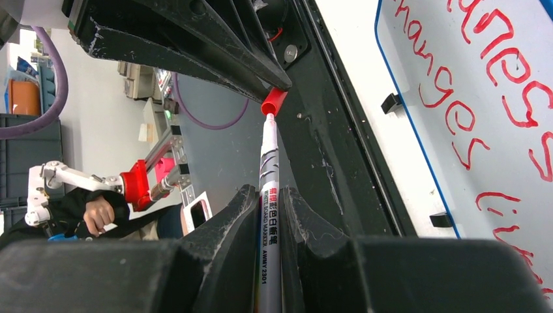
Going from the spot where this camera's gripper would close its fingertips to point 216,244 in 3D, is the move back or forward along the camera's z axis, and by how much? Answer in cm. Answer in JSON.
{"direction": "back", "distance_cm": 7.7}

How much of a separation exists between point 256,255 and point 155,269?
8.8 centimetres

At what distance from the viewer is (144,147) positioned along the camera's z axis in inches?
94.19

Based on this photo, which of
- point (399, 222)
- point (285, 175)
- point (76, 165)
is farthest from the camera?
point (76, 165)

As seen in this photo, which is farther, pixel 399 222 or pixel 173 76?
pixel 173 76

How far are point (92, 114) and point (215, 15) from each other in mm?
2632

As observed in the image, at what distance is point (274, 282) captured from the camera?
10.2cm

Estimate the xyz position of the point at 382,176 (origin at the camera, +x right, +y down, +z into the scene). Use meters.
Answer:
(0.141, 0.027, 0.370)

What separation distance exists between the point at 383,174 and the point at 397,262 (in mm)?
364

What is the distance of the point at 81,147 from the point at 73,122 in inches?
9.74

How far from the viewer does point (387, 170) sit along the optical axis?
0.366m

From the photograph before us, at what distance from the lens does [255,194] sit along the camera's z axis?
0.415ft

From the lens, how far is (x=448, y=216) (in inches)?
11.45

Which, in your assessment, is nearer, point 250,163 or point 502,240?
point 502,240

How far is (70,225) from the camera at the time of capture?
0.797m

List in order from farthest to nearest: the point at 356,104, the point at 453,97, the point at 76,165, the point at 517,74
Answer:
1. the point at 76,165
2. the point at 356,104
3. the point at 453,97
4. the point at 517,74

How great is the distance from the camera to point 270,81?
7.58 inches

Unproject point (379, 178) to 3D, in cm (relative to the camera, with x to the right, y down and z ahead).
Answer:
(13.9, 3.0, 37.4)

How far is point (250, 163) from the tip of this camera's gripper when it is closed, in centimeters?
43.4

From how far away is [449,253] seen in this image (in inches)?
1.24

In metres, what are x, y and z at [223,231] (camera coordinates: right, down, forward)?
(-0.015, 0.022, 0.082)

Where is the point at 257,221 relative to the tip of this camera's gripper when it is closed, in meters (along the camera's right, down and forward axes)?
(-0.004, 0.010, -0.028)

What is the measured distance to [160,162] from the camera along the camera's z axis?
3.048 ft

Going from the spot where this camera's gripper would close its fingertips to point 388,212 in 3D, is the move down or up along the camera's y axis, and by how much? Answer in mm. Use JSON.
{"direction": "down", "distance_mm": 55}

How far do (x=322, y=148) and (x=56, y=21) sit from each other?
35.4 cm

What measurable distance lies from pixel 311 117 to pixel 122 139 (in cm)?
229.8
